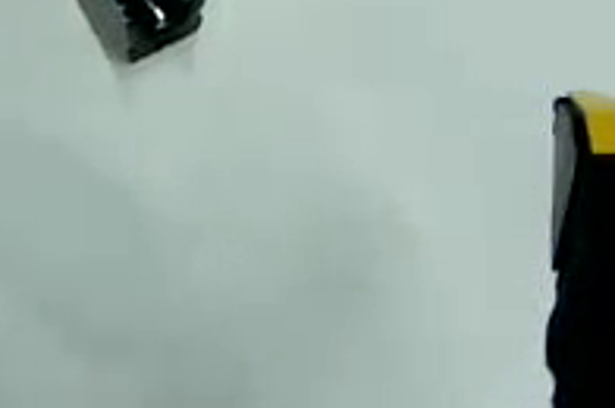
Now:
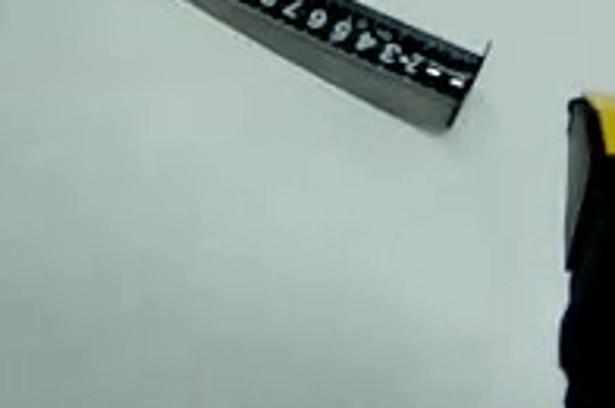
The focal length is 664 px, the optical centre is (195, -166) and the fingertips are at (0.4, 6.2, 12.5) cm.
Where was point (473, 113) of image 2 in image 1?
[171, 64]
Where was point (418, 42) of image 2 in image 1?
out of view
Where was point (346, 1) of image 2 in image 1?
out of view
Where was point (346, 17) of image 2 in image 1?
out of view
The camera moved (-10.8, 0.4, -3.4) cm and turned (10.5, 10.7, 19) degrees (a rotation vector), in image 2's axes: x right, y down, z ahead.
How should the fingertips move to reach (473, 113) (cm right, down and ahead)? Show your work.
Match in image 1: (171, 64)
Lens distortion: too large to triangulate
Depth: about 20.2 cm
Right of the camera: about 9.7 cm
Down from the camera: about 9.7 cm
Offset = (right, down, depth) - fingertips = (9.7, 9.7, 20.2) - (0.4, 6.2, 12.5) = (9.3, 3.5, 7.7) cm
Between the fingers? no
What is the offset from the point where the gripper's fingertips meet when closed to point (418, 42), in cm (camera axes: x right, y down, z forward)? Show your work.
Match in image 1: out of view, so can't triangulate
Depth: about 21.2 cm
Right of the camera: about 7.7 cm
Down from the camera: about 7.2 cm
Offset = (right, down, depth) - fingertips = (7.7, 7.2, 21.2) - (0.4, 6.2, 12.5) = (7.3, 1.0, 8.7) cm
Between the fingers? no
